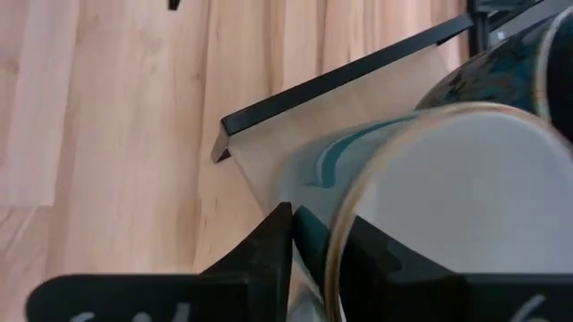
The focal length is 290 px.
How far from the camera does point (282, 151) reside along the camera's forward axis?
0.668ft

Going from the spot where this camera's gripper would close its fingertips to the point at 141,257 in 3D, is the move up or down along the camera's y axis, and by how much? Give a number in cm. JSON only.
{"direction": "down", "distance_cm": 8.0}

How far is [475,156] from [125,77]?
0.341 meters

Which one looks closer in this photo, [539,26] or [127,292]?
[127,292]

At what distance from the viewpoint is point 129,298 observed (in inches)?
1.38

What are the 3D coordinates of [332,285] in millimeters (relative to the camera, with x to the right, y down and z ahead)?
(13, 34, 80)

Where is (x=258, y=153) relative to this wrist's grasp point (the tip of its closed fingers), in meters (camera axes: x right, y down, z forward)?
(-0.028, -0.025, 0.090)

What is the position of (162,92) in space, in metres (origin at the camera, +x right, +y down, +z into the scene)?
(-0.138, -0.080, 0.328)

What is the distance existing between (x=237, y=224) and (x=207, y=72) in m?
0.182

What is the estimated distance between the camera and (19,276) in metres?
0.274

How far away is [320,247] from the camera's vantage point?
0.082m

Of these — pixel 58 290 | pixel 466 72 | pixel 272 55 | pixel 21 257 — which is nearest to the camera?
pixel 58 290

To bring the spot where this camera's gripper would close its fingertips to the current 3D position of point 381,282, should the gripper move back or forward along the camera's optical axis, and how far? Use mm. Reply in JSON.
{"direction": "back", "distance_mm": 48}

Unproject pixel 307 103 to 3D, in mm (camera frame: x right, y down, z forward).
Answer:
(17, -44, 212)

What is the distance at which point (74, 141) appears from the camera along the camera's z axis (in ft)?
0.984

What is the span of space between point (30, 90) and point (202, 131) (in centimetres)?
17.4

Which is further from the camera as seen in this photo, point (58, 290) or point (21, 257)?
point (21, 257)

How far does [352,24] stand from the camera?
0.402 metres

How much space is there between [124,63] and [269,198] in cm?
24.9

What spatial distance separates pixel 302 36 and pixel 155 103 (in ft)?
0.668

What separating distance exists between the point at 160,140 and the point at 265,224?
27.6cm

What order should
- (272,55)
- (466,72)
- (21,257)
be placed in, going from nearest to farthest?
(466,72) → (21,257) → (272,55)

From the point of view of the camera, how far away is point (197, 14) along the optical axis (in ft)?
1.145

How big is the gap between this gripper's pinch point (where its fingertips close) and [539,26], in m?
0.132

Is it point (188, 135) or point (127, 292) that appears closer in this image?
point (127, 292)

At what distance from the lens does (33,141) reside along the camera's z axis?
29.0 cm

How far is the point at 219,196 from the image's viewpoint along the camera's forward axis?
1.087 ft
